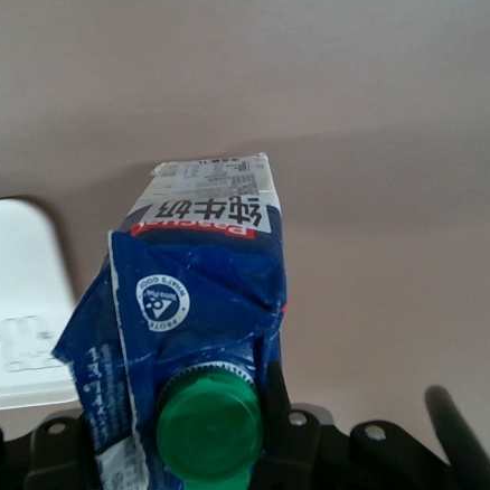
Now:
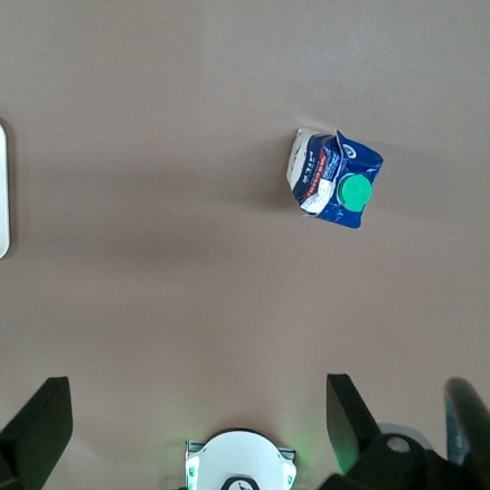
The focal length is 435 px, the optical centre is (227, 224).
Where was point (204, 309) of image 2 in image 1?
[386, 395]
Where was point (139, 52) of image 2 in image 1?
[236, 39]
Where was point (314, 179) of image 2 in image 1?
out of view
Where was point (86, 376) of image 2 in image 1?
out of view
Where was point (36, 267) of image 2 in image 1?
hidden
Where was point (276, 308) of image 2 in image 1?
out of view
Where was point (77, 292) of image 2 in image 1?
hidden
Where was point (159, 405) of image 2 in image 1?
out of view
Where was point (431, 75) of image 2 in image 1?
out of view
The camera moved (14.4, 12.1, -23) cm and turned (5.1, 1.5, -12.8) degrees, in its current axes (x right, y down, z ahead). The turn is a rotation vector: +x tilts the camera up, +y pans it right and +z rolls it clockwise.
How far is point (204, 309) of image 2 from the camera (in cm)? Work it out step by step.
Match in image 1: (386, 395)
Lens distortion: small
Corrected for the turn = (386, 395) rotated by (-5.1, -1.5, 12.8) degrees = (332, 471)
Shift in y = 471 - 309 = 162 px
Pixels from centre = 471 - 224 = 247 px
Depth = (focal length · move down - pixels from centre · move ahead) / shift = (435 · 12.1 - 247 · (-23)) / 162 = (5263.5 - (-5681)) / 162 = 10944.5 / 162 = 67.6 cm
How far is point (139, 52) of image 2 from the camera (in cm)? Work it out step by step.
Match in image 1: (236, 39)
Lens distortion: small
Corrected for the turn = (236, 39) rotated by (-5.1, -1.5, 12.8) degrees = (260, 88)
Shift in x = 260 - 139 = 121 px
Pixels from centre = 260 - 227 = 33 px
Depth = (focal length · move right - pixels from centre · move ahead) / shift = (435 · 14.4 - 33 · (-23)) / 121 = (6264 - (-759)) / 121 = 7023 / 121 = 58.0 cm
